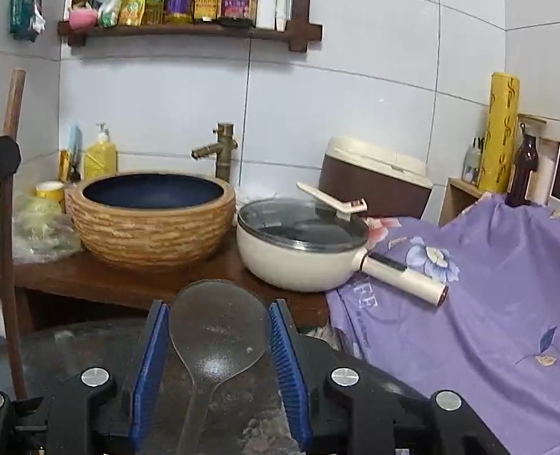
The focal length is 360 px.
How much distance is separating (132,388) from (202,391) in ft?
0.151

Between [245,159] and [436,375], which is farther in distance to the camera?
[245,159]

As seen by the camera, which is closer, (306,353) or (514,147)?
(306,353)

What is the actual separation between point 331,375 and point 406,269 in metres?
0.609

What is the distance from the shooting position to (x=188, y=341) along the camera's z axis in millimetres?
120

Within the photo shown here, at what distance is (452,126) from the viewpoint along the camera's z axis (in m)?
1.042

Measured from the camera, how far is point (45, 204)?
72.5 centimetres

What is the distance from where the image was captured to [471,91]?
1006 mm

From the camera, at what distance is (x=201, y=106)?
96.2 centimetres

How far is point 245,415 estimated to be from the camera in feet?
1.342

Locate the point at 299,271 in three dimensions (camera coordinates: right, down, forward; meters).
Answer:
(0.037, 0.081, 0.661)

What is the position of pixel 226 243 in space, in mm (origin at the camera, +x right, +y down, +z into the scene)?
(-134, 40, 886)

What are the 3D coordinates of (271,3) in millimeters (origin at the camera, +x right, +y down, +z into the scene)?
(1, -584, 806)

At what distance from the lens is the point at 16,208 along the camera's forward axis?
65.2cm

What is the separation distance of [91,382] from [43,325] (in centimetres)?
86.5

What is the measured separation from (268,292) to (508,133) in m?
0.821

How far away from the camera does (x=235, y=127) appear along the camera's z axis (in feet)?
3.256

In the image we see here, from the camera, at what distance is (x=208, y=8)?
791 millimetres

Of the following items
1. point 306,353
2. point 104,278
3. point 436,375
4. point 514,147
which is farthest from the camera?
point 514,147

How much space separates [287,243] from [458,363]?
1.299ft

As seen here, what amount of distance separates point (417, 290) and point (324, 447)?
60.8cm

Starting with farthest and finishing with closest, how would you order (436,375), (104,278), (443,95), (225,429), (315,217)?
(443,95), (315,217), (104,278), (436,375), (225,429)
